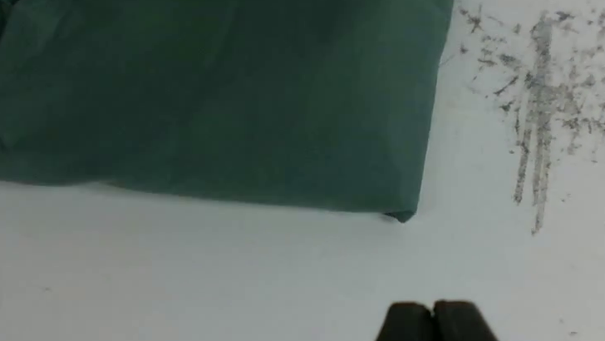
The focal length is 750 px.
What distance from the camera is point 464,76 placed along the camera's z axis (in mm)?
475

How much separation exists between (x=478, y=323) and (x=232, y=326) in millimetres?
366

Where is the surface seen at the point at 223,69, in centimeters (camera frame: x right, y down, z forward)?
(-4.6, -6.0, 45.7)

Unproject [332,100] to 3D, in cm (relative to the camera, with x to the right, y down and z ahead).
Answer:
(1.7, -4.0, 43.2)

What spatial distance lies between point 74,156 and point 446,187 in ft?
0.717

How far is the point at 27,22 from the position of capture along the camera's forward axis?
1.694 feet

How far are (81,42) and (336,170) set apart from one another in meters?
0.191

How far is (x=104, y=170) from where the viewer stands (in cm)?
45.8

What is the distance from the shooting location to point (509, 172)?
0.450m

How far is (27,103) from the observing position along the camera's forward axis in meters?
0.475

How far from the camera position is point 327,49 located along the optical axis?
0.437 metres

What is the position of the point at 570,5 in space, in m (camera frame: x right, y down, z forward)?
(0.175, -0.109, 0.477)

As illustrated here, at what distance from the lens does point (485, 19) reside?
0.485 m

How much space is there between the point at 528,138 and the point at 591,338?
125 millimetres

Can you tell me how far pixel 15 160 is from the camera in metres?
0.466

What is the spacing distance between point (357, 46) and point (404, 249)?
0.123 meters

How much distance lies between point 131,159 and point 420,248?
0.176 meters

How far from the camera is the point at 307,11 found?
0.454 meters
